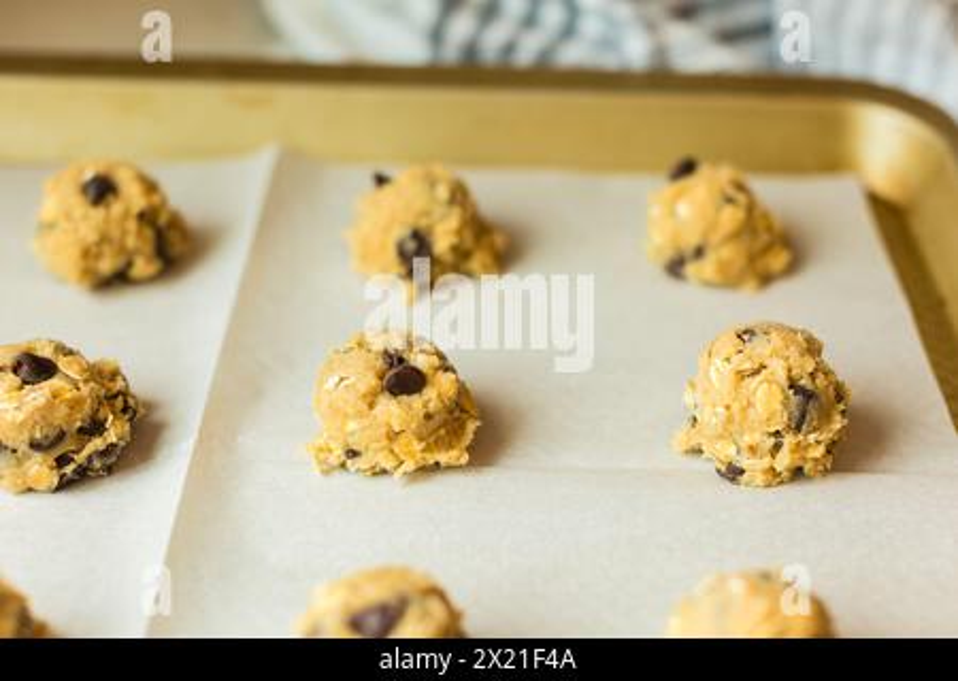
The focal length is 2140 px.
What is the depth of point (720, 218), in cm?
55.3
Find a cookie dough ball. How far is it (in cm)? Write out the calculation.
Position in the image: (765, 405)
Edges: (748, 484), (782, 324)
Size in pixels = √((782 − 748)² + (484 − 324)²) = 164 px
True size ≈ 3.8 cm
Distance from the camera = focal length × true size ÷ size in pixels = 2140 × 3.8 ÷ 164 = 49.6 cm
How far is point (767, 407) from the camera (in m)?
0.488
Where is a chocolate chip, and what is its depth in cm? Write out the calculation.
Position in the image: (377, 620)
Edges: (354, 630), (405, 607)
Size in pixels = √((405 − 354)² + (630 − 607)²) = 56 px
True size ≈ 1.2 cm
Distance from the camera = focal length × true size ÷ size in pixels = 2140 × 1.2 ÷ 56 = 45.9 cm
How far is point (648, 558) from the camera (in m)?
0.478
